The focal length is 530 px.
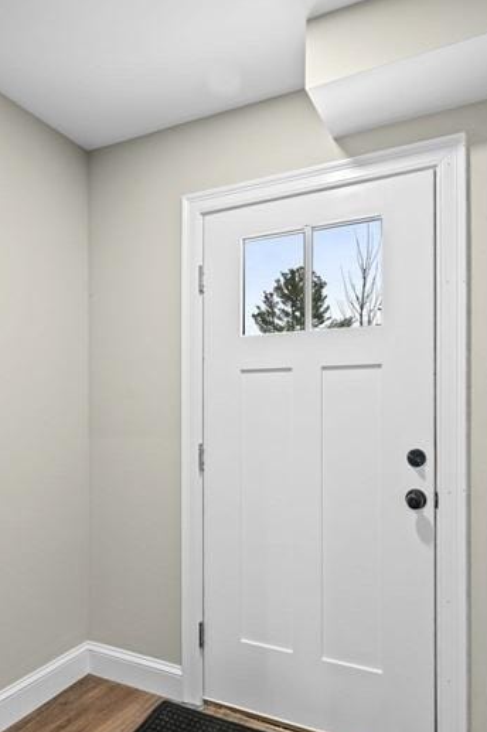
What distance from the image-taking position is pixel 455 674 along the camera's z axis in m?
1.64

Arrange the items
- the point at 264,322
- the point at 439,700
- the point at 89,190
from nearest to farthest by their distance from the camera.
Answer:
1. the point at 439,700
2. the point at 264,322
3. the point at 89,190

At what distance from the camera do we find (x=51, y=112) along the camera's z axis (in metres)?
2.27

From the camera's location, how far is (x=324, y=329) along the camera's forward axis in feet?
6.48

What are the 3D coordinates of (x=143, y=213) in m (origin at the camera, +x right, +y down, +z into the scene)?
(-0.44, -0.67, 2.39)

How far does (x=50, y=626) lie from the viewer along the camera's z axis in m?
2.21

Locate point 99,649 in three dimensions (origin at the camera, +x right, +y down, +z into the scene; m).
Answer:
(-0.66, 1.30, 2.34)

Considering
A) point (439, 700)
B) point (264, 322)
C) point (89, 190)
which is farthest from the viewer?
point (89, 190)

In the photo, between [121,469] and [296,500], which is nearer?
[296,500]

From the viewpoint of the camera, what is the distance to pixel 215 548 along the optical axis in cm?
211

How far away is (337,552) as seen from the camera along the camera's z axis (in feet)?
6.18

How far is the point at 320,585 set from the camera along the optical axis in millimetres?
1902

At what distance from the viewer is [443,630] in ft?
5.48

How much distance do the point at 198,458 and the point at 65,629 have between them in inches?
39.5

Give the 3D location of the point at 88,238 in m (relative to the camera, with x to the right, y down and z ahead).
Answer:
(-0.73, -0.59, 2.54)

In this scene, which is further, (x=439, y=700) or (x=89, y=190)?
(x=89, y=190)

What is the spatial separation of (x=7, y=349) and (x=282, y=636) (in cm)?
156

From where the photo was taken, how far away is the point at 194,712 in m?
2.02

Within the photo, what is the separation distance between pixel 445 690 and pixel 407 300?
4.31ft

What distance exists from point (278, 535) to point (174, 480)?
0.51 meters

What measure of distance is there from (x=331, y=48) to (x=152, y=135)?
0.99 metres

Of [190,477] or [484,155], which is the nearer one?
[484,155]

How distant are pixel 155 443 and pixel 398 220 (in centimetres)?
133
